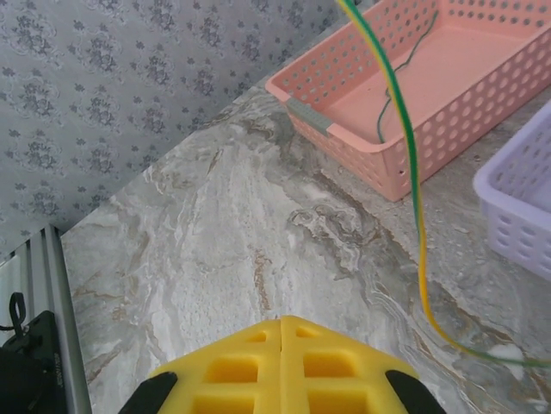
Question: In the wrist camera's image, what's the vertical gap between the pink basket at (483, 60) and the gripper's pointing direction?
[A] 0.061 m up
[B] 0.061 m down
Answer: A

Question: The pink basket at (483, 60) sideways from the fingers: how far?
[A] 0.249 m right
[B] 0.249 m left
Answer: A

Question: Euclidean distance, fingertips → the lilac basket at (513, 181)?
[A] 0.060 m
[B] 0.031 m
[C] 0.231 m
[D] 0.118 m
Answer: C

